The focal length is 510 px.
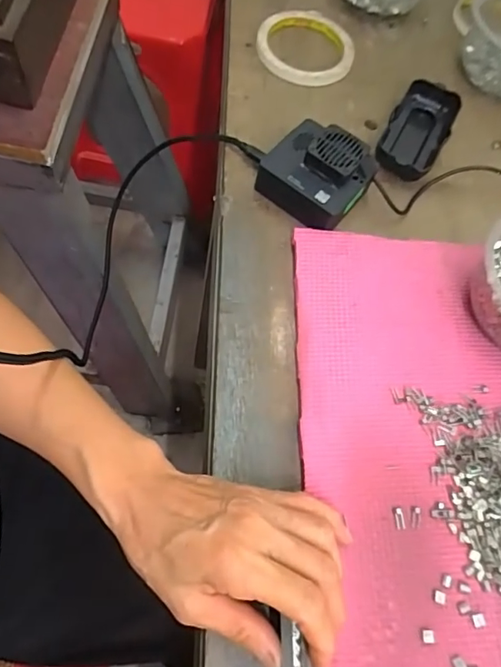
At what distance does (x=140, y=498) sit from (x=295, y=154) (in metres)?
0.28

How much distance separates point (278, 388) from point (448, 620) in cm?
17.1

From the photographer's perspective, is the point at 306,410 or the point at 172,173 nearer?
the point at 306,410

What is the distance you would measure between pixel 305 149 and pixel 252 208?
0.211 feet

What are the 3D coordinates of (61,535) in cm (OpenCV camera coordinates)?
(-15.8, 16.9, 43.0)

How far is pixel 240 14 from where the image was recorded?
518mm

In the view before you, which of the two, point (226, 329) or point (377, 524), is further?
point (226, 329)

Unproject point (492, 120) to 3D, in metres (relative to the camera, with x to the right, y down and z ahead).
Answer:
(0.236, -0.208, 0.493)

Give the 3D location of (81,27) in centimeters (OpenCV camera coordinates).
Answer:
(-18.0, -32.7, 51.7)

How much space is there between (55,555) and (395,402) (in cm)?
30.5

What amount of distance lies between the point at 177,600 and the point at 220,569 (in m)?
0.04

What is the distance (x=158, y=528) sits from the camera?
0.28 metres

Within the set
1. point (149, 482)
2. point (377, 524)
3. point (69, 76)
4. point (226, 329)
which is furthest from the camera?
point (69, 76)

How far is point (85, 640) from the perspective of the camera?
0.46m

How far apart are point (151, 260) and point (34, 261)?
1.597 feet

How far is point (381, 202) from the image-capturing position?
17.59 inches

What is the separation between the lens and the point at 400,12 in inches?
20.54

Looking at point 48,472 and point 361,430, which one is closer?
point 361,430

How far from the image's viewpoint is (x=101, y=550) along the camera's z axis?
436 mm

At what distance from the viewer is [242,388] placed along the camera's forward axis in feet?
1.20

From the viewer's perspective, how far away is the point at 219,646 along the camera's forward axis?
0.30 metres

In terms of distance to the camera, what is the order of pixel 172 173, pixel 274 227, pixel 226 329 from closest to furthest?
pixel 226 329
pixel 274 227
pixel 172 173

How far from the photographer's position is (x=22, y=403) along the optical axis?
0.31 m
